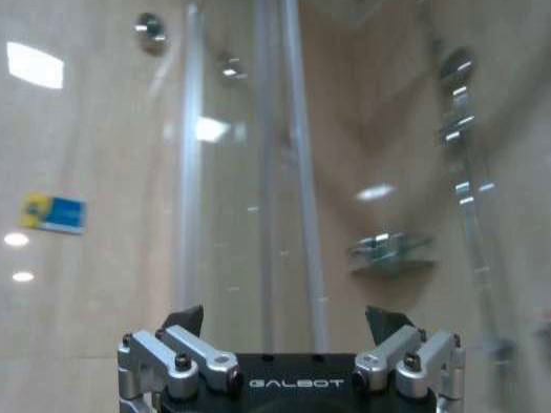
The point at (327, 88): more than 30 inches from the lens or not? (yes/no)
Yes.

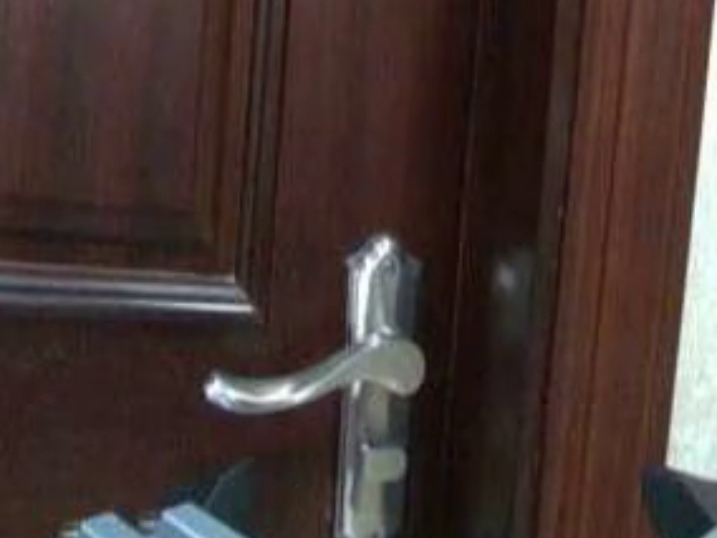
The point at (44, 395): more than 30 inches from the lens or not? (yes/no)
No.

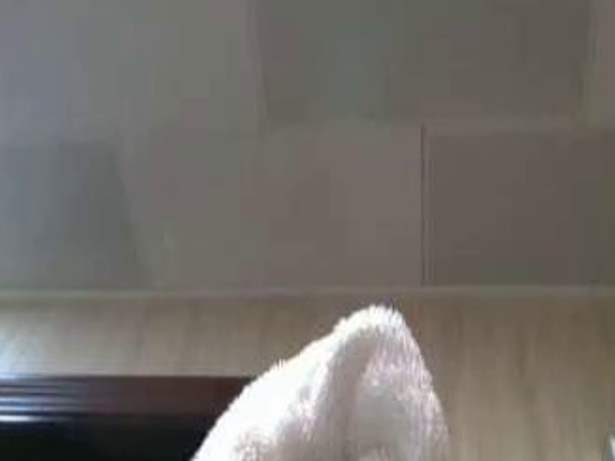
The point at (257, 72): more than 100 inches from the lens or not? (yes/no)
No.

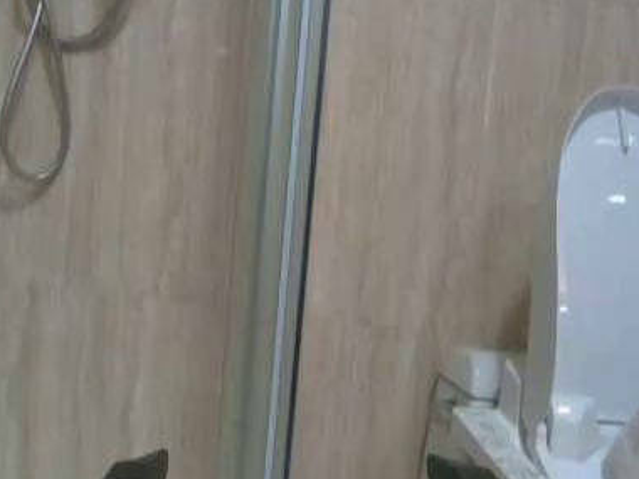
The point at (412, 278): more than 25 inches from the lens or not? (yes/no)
Yes.

